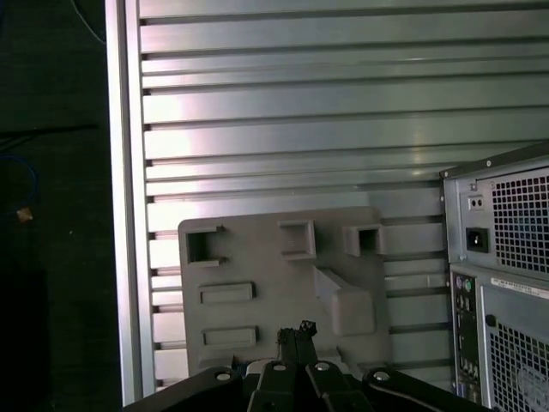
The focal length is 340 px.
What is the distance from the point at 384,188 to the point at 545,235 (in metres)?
0.15

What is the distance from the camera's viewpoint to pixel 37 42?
1230mm

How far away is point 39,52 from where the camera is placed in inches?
48.33

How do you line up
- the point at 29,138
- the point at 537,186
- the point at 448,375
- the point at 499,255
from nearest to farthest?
the point at 537,186 < the point at 499,255 < the point at 448,375 < the point at 29,138

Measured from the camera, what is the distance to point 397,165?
37.7 centimetres

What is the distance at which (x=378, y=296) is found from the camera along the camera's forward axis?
1.201ft

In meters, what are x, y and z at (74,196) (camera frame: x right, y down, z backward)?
(-0.709, -0.052, -1.201)

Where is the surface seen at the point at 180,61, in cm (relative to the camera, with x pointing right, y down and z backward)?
(-10.3, -16.6, -37.6)

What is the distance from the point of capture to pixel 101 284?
118.7cm

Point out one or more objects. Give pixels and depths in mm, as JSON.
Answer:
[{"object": "tray", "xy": [256, 258], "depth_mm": 363}]

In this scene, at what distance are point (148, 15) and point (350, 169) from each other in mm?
284

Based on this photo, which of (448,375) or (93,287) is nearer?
(448,375)

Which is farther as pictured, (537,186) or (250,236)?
(250,236)

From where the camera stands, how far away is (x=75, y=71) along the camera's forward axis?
4.013ft

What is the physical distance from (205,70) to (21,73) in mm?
1239

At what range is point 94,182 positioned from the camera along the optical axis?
120.2cm

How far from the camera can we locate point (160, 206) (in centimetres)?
37.1

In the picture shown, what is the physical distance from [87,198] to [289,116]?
3.509 feet
